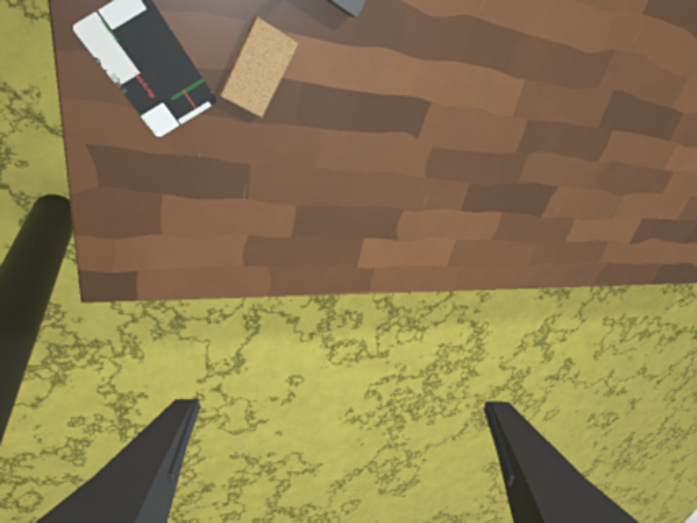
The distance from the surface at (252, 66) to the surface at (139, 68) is 79 mm.
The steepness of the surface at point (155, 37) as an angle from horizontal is 0 degrees.
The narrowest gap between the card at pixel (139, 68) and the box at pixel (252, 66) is 4 mm.
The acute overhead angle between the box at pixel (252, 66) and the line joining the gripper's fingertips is 58 degrees.
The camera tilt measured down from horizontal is 52 degrees.
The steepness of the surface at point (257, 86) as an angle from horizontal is 0 degrees.
